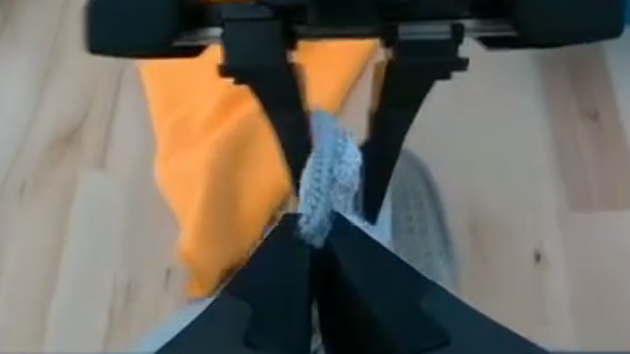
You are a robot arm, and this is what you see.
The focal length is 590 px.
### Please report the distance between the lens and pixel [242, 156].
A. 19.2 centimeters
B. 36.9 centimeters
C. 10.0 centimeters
B

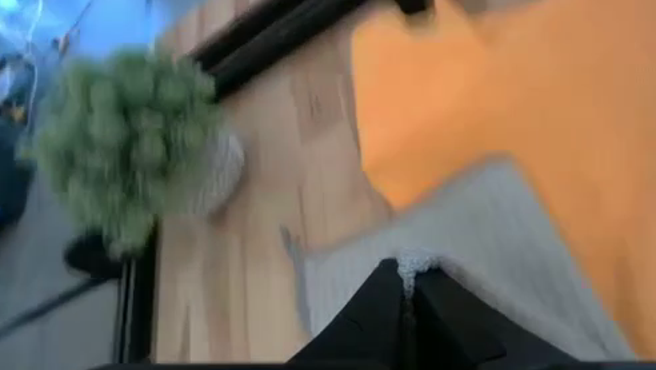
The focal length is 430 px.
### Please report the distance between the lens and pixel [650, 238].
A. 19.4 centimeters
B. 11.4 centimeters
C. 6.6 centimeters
A

